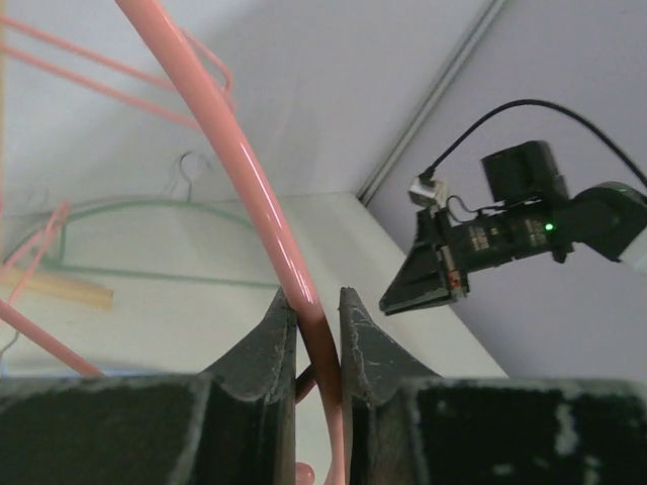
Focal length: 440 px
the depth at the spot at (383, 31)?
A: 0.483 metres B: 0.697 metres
B: 0.697 metres
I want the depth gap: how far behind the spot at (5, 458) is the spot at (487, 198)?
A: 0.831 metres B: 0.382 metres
A: 0.831 metres
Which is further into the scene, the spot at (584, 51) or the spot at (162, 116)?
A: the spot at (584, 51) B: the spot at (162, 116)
A: the spot at (584, 51)
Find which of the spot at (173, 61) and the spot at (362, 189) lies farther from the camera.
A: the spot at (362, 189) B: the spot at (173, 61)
A: the spot at (362, 189)
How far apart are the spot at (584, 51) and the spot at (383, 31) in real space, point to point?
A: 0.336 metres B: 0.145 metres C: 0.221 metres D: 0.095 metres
A: 0.336 metres
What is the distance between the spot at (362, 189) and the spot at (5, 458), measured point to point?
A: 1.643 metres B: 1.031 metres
B: 1.031 metres
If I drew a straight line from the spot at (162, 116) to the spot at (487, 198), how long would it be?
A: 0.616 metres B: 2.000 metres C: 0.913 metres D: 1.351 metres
A: 0.616 metres
